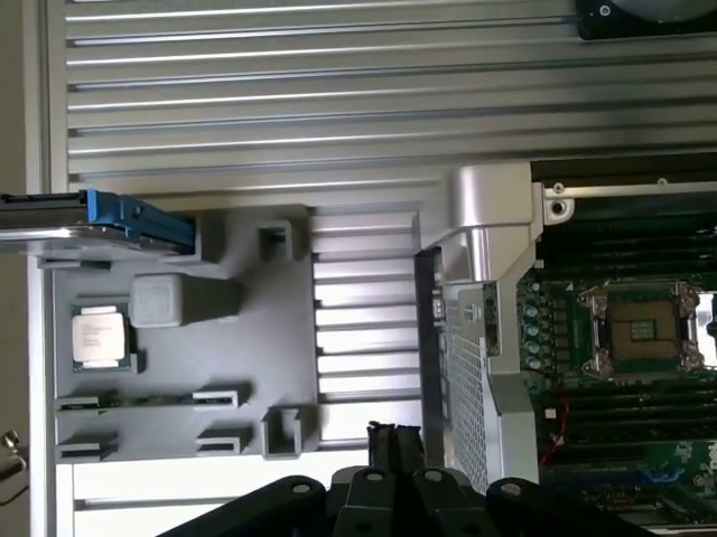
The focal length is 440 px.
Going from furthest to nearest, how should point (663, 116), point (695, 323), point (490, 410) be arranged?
point (663, 116)
point (695, 323)
point (490, 410)

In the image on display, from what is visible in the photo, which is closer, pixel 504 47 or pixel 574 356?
pixel 574 356

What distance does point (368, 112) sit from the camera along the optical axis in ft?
1.258

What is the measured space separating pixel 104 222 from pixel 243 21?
0.261 metres

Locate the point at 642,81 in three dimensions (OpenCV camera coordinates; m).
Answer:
(0.251, -0.170, 0.385)

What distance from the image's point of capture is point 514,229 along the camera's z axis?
21.0cm

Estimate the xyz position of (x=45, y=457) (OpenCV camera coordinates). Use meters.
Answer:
(-0.263, 0.155, 0.368)

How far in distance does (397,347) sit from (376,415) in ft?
0.195

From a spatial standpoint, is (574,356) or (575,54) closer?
(574,356)

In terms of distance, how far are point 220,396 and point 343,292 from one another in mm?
129

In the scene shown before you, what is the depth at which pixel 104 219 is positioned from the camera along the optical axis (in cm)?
21.8

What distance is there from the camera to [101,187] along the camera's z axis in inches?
14.96

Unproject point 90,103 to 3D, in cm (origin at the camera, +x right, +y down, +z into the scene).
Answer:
(-23.6, -15.0, 38.4)

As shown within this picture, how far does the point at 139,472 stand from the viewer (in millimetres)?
367

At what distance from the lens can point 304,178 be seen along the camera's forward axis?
381mm

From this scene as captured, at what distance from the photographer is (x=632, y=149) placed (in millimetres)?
380

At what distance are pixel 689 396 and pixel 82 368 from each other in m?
0.489

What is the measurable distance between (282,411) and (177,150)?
0.241m

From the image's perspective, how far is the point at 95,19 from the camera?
15.30 inches

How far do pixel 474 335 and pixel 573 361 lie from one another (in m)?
0.169

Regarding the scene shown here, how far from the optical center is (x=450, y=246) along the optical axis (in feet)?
0.849

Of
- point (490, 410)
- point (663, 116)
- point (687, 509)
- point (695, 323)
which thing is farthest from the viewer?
point (663, 116)

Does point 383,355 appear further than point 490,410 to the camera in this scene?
Yes
